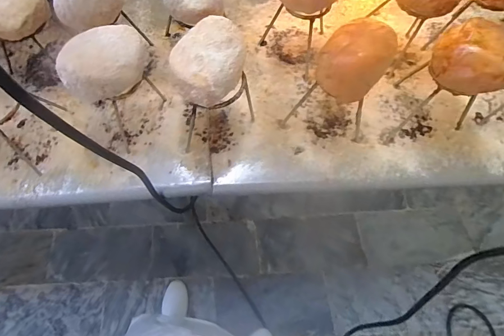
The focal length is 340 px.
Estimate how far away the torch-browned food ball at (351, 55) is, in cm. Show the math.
Endpoints: (384, 22), (327, 94)
Actual size ≈ 14.6 cm
Size in the image = √((384 − 327)² + (94 − 22)²) = 92 px
Depth = focal length × actual size / size in the image = 340 × 14.6 / 92 = 54.0 cm
